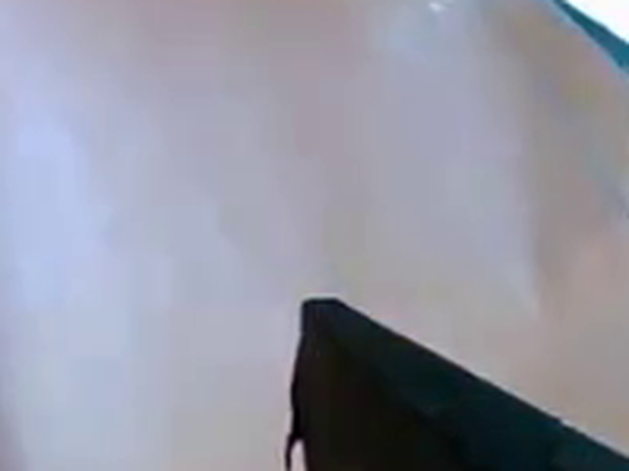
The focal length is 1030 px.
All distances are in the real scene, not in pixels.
If I drew a straight line from the point at x=504, y=314 to the point at x=551, y=434, how long would it be?

It's about 0.18 m.

How far off is the point at x=71, y=42 from whoever took this picture?

Roughly 0.14 m.

Please tell me the depth of the point at x=434, y=156 as seen from the camera.

Close to 0.24 m.

Checking: how far is the point at x=463, y=244 from my camera right now?

0.25 m, roughly.

Which one is less deep in the scene, the point at x=551, y=434 or the point at x=504, y=314?

The point at x=551, y=434 is closest.

Identify the one closer to the camera: the point at x=159, y=159 or the point at x=301, y=371.

That's the point at x=301, y=371.

